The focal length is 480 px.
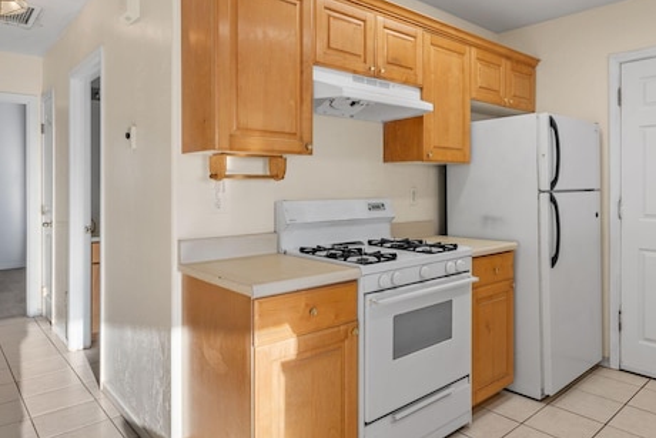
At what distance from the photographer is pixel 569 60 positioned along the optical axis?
10.9 feet

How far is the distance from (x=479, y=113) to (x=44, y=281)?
4218mm

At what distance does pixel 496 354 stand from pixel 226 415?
1.58 meters

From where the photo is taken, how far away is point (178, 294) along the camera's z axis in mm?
2207

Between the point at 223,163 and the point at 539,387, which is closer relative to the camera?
the point at 223,163

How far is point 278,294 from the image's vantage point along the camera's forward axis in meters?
1.76

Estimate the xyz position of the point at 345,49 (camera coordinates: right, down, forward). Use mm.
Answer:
(91, -836, 2336)

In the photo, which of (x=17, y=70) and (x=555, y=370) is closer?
(x=555, y=370)

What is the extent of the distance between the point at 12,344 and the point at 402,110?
3.61 metres

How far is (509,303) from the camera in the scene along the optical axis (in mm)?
2812

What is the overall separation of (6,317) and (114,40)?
11.2 ft

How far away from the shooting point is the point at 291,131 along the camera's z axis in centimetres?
215

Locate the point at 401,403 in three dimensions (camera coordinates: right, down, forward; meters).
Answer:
(0.33, 0.81, 2.15)

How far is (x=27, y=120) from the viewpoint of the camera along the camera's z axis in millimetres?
4753

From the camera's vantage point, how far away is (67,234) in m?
3.87

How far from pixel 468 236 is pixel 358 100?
1.30 metres

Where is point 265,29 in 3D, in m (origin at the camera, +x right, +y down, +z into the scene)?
(-0.26, -0.81, 2.05)

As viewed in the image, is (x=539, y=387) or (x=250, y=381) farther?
(x=539, y=387)

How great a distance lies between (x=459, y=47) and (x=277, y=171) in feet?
4.84

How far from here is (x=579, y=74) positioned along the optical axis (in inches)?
129

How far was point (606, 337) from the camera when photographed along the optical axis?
3229mm

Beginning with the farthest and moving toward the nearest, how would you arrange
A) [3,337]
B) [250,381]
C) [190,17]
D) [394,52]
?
[3,337], [394,52], [190,17], [250,381]

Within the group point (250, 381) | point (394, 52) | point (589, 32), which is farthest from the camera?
point (589, 32)
